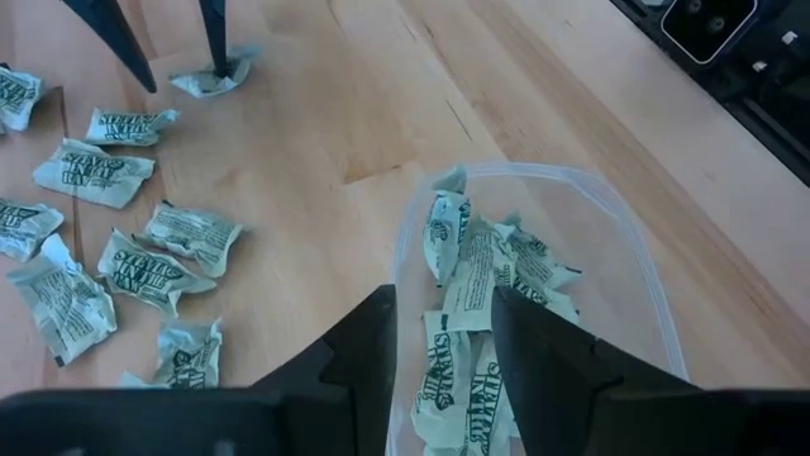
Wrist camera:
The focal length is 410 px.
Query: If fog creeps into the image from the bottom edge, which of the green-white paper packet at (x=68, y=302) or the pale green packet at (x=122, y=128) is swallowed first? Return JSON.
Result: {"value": "the green-white paper packet"}
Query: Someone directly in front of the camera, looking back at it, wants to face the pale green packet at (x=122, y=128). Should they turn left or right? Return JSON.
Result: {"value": "right"}
